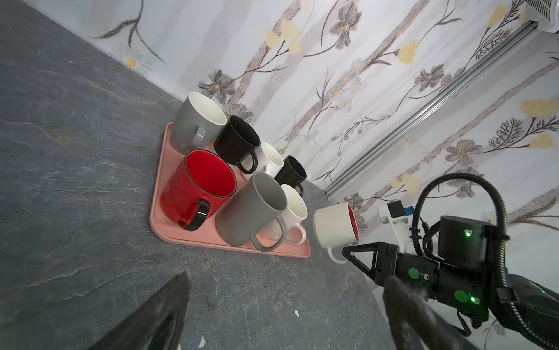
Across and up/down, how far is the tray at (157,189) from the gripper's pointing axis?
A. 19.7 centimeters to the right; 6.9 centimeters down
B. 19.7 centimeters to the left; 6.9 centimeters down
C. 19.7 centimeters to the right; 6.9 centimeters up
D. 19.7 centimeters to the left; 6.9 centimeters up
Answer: B
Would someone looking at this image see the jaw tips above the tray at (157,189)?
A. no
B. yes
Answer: A
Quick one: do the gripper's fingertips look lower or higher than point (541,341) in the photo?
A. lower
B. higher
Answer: B
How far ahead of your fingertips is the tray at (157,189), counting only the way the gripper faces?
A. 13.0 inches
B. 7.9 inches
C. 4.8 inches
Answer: B
